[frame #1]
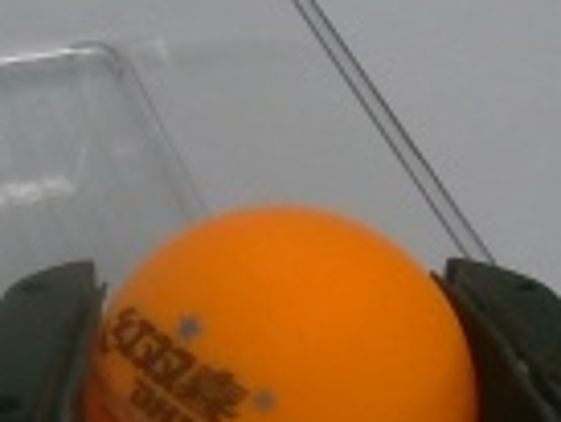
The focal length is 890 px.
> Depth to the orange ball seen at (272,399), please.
about 7.0 cm
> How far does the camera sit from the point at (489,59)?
about 32.2 cm
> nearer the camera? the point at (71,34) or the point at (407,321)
the point at (407,321)
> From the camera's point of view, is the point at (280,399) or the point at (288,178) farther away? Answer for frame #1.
the point at (288,178)
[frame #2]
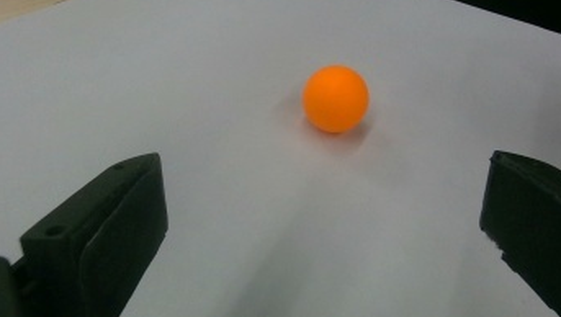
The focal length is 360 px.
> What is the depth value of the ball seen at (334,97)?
about 19.7 cm
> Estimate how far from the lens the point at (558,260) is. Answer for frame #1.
about 27.1 cm
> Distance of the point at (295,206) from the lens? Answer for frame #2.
about 18.6 cm
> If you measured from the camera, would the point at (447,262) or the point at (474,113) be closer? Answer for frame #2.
the point at (447,262)
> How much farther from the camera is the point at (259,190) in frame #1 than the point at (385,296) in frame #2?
9.3 cm
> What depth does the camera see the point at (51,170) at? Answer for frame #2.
about 19.0 cm
